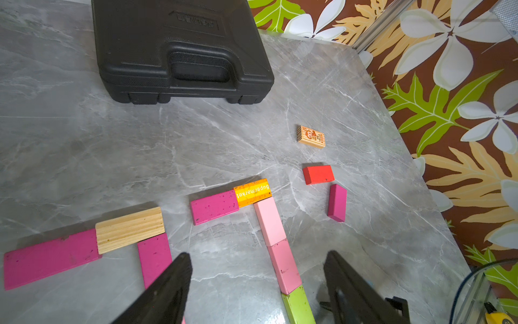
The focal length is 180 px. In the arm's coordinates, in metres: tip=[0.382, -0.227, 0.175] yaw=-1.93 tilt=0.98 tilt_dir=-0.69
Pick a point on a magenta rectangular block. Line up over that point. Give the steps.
Magenta rectangular block: at (214, 207)
Where the gripper would land: (201, 255)
Gap right in the picture ≈ 0.007 m
Gap up in the picture ≈ 0.054 m
Picture right, in the arm's axes = (cos(yaw), sin(yaw)) = (cos(-1.93), sin(-1.93)) = (-0.352, -0.936)
Picture up, in the arm's axes = (-sin(yaw), cos(yaw)) = (0.936, -0.352)
Move = gap right × picture right + gap up × picture up = 0.007 × (-0.352, -0.936) + 0.054 × (0.936, -0.352) = (0.048, -0.026) m
Goal = tip + move = (0.382, -0.227) + (0.048, -0.026) = (0.430, -0.253) m
Length of the move = √(0.048² + (-0.026)²) = 0.055 m
Lined up already (within 0.02 m)? 0.055 ≥ 0.02, so no
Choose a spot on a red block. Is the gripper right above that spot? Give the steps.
Red block: at (318, 174)
Where the gripper would land: (201, 255)
Gap right in the picture ≈ 0.193 m
Gap up in the picture ≈ 0.125 m
Picture right, in the arm's axes = (cos(yaw), sin(yaw)) = (cos(-1.93), sin(-1.93)) = (-0.352, -0.936)
Picture up, in the arm's axes = (-sin(yaw), cos(yaw)) = (0.936, -0.352)
Move = gap right × picture right + gap up × picture up = 0.193 × (-0.352, -0.936) + 0.125 × (0.936, -0.352) = (0.049, -0.225) m
Goal = tip + move = (0.382, -0.227) + (0.049, -0.225) = (0.431, -0.452) m
Length of the move = √(0.049² + (-0.225)²) = 0.230 m
Lined up (within 0.02 m)? 0.230 ≥ 0.02, so no
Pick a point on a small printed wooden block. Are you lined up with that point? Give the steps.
Small printed wooden block: at (311, 136)
Where the gripper would land: (201, 255)
Gap right in the picture ≈ 0.186 m
Gap up in the picture ≈ 0.199 m
Picture right, in the arm's axes = (cos(yaw), sin(yaw)) = (cos(-1.93), sin(-1.93)) = (-0.352, -0.936)
Picture up, in the arm's axes = (-sin(yaw), cos(yaw)) = (0.936, -0.352)
Move = gap right × picture right + gap up × picture up = 0.186 × (-0.352, -0.936) + 0.199 × (0.936, -0.352) = (0.121, -0.244) m
Goal = tip + move = (0.382, -0.227) + (0.121, -0.244) = (0.503, -0.471) m
Length of the move = √(0.121² + (-0.244)²) = 0.272 m
Lined up (within 0.02 m)? 0.272 ≥ 0.02, so no
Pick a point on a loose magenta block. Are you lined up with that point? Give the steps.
Loose magenta block: at (337, 202)
Where the gripper would land: (201, 255)
Gap right in the picture ≈ 0.233 m
Gap up in the picture ≈ 0.080 m
Picture right, in the arm's axes = (cos(yaw), sin(yaw)) = (cos(-1.93), sin(-1.93)) = (-0.352, -0.936)
Picture up, in the arm's axes = (-sin(yaw), cos(yaw)) = (0.936, -0.352)
Move = gap right × picture right + gap up × picture up = 0.233 × (-0.352, -0.936) + 0.080 × (0.936, -0.352) = (-0.007, -0.246) m
Goal = tip + move = (0.382, -0.227) + (-0.007, -0.246) = (0.375, -0.473) m
Length of the move = √((-0.007)² + (-0.246)²) = 0.246 m
Lined up (within 0.02 m)? 0.246 ≥ 0.02, so no
